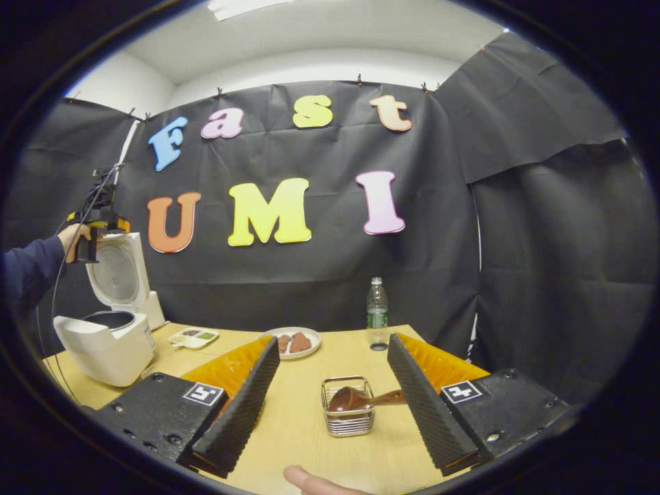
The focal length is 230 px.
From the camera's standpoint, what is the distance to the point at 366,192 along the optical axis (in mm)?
846

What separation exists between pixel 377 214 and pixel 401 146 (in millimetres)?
384

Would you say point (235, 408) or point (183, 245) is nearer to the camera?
point (235, 408)

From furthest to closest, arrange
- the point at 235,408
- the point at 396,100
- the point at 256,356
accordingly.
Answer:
1. the point at 396,100
2. the point at 256,356
3. the point at 235,408

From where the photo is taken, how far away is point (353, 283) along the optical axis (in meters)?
0.83

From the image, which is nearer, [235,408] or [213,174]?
[235,408]

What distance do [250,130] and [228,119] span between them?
0.17 m

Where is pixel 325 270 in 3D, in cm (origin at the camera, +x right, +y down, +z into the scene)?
(-1.7, 9.9, 83.2)

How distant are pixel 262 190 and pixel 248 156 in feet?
0.68

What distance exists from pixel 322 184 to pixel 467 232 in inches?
26.16

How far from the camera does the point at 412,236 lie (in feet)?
2.78

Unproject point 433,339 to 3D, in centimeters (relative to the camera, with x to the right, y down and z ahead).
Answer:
(46.6, 46.4, 84.0)

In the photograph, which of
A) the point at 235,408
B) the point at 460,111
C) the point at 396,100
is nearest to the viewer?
the point at 235,408

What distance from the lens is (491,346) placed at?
0.69 metres

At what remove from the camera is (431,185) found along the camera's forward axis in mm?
856

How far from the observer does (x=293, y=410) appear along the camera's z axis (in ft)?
0.97

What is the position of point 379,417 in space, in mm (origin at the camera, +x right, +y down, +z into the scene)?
(85, 326, 262)

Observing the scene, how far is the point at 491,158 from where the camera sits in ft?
2.13

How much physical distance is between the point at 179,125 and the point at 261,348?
4.309 ft

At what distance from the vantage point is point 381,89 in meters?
0.88

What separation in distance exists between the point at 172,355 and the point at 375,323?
24.55 inches

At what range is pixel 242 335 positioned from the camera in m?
0.68

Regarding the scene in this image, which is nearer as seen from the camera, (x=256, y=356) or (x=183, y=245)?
(x=256, y=356)
